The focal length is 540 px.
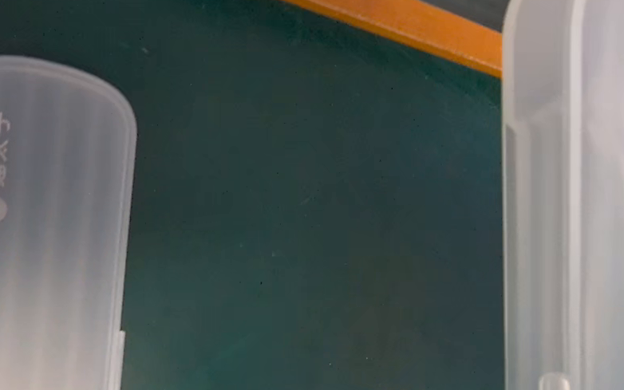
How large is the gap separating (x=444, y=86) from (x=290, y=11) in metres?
0.113

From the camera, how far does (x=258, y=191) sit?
0.259m

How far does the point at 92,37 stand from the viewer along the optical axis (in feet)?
0.689

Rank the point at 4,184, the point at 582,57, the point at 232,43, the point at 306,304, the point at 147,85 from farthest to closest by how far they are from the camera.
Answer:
1. the point at 306,304
2. the point at 232,43
3. the point at 147,85
4. the point at 4,184
5. the point at 582,57

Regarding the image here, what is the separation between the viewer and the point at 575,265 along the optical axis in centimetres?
13.9

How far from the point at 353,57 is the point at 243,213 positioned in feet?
0.341

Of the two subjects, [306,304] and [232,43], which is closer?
[232,43]

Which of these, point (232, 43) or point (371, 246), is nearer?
point (232, 43)

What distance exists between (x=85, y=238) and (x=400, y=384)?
0.638ft

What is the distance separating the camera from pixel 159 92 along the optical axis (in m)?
0.229

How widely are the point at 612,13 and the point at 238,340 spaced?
17.6cm

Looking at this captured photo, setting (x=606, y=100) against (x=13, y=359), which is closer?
(x=606, y=100)

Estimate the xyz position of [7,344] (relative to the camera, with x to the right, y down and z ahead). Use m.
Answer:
(-0.110, 0.052, 0.174)

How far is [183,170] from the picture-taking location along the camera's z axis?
0.234 metres

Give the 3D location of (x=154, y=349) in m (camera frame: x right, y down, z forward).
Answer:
(-0.068, 0.063, 0.222)

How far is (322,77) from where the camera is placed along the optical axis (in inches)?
11.33

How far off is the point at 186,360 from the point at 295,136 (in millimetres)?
115

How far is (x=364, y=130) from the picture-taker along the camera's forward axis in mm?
304

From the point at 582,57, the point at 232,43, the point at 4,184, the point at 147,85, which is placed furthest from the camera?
the point at 232,43

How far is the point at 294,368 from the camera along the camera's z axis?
0.879 ft

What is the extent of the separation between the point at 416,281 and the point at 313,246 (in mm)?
74

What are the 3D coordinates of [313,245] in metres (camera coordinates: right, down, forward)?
(-0.002, 0.024, 0.279)

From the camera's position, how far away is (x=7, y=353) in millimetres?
173
